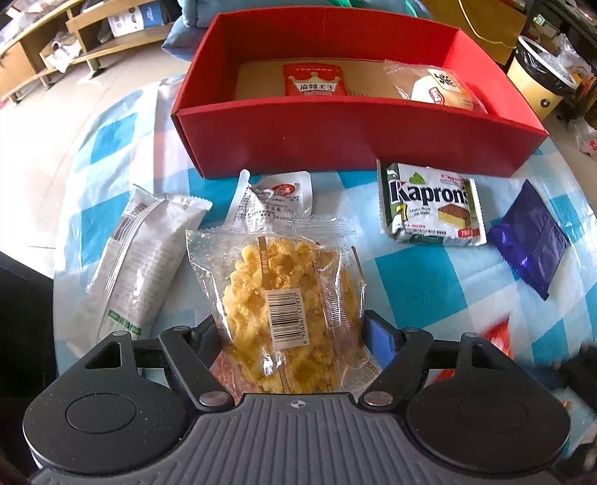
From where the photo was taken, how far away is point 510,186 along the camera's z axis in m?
0.204

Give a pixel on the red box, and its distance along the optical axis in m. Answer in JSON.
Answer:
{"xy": [335, 137], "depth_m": 0.168}

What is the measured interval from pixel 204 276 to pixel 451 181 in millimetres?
181

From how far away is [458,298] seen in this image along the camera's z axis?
0.170 meters

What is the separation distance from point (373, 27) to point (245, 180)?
0.234 meters

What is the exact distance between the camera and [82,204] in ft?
0.648

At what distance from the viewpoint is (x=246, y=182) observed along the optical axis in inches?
7.30

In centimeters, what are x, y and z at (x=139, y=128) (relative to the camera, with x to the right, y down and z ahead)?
(-15.7, -12.2, 22.4)

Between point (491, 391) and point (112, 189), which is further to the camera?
point (112, 189)

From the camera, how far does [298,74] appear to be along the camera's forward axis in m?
0.235

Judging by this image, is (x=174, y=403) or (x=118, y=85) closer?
(x=174, y=403)

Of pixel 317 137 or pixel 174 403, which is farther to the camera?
pixel 317 137

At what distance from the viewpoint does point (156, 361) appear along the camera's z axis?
86 mm

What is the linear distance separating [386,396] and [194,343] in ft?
0.235

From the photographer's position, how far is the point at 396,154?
185 millimetres

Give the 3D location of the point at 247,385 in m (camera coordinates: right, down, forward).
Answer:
(-0.022, 0.058, 0.110)

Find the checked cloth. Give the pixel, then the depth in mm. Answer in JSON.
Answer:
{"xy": [417, 276], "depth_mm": 175}

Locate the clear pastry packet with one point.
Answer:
(283,294)

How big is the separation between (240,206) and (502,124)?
0.198 m

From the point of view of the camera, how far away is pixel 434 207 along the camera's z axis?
0.573 ft
